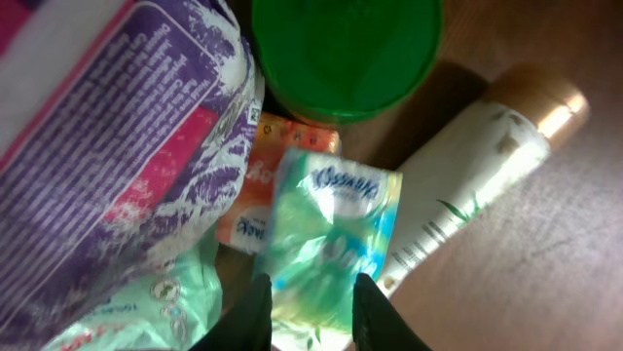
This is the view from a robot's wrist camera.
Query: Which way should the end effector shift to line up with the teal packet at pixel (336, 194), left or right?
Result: Right
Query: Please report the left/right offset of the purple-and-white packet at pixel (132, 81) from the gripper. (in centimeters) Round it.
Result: Left by 4 cm
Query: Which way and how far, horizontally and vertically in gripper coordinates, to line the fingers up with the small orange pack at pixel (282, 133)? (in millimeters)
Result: Left by 14 mm and up by 23 mm
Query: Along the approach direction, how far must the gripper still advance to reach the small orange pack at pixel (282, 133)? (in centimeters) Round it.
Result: 8 cm
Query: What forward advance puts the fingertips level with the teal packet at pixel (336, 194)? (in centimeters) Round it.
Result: 4 cm
